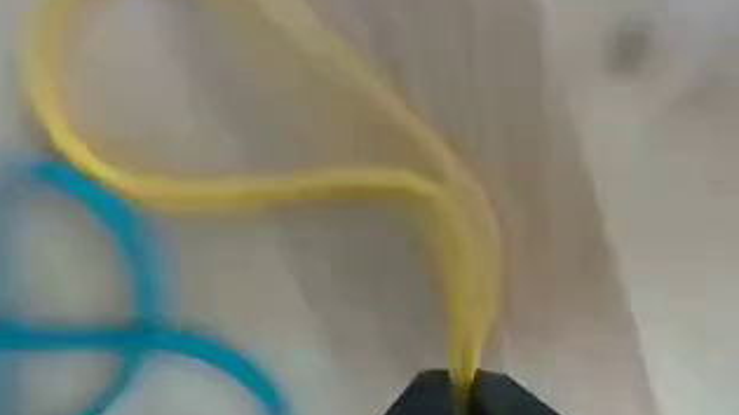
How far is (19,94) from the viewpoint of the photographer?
104mm

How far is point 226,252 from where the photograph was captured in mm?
109

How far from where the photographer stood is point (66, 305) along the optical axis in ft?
0.372

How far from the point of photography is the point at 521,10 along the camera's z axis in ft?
0.315

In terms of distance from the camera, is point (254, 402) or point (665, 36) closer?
point (665, 36)

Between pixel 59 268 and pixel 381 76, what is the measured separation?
0.177 feet

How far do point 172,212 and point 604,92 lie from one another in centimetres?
6.0

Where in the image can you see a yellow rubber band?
[270,167]

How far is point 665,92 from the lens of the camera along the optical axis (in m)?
0.098

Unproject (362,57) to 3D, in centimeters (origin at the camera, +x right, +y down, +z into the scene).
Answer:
(-0.1, -1.9, 9.9)

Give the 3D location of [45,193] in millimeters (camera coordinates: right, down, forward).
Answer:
(-45, -2, 108)

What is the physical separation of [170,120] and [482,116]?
0.041m

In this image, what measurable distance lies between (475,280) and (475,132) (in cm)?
2.1

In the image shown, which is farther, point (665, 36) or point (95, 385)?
point (95, 385)

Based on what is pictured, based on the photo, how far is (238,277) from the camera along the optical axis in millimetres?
110

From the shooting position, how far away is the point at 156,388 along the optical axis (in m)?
0.117

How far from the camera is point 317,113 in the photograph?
0.334ft
